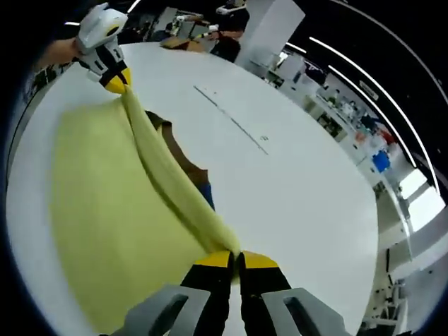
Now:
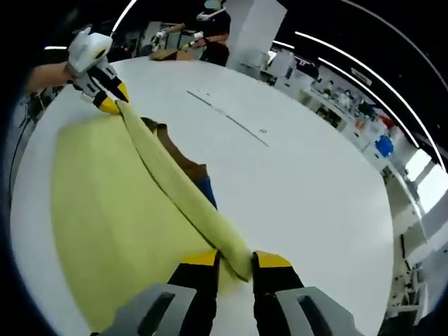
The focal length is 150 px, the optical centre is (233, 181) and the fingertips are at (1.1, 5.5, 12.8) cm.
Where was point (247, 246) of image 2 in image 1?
[240, 249]
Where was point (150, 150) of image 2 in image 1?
[153, 149]
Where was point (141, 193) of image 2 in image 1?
[143, 194]
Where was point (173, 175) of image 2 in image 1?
[176, 178]
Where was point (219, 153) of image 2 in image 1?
[220, 157]
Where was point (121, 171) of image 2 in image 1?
[123, 169]
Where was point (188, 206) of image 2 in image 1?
[188, 211]
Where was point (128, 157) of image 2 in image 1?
[129, 152]
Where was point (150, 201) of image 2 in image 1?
[151, 203]
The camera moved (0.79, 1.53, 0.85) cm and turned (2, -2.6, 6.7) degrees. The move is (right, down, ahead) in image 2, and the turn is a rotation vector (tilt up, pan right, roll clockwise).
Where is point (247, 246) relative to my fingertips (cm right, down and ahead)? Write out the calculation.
In image 1: (240, 249)
Lens distortion: too large to triangulate
Estimated depth ~ 14.1 cm
Right of the camera ~ 1.4 cm
Down from the camera ~ 6.6 cm
From the fingertips = (right, down, depth) - fingertips = (1.4, 6.6, 14.1) - (1.1, 5.5, 12.8) = (0.3, 1.1, 1.3) cm
Between the fingers? maybe
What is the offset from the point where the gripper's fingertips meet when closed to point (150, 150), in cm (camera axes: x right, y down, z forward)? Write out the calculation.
In image 1: (153, 149)
Lens distortion: significant, but it mostly cancels in the depth
With the camera's turn undone = (153, 149) rotated by (-2, 2.6, -6.7) degrees = (159, 164)
Shift in y = 164 - 150 = 14 px
Pixels from centre = 164 - 181 = -17 px
Depth = (focal length * move down - pixels from centre * move ahead) / shift = (150 * 1.53 - (-17) * 0.85) / 14 = (229.5 - (-14.45)) / 14 = 243.95 / 14 = 17.4 cm
Right of the camera ~ -11.0 cm
Down from the camera ~ -4.0 cm
From the fingertips = (right, down, depth) - fingertips = (-11.0, -4.0, 17.4) - (1.1, 5.5, 12.8) = (-12.1, -9.5, 4.6) cm
Between the fingers? no
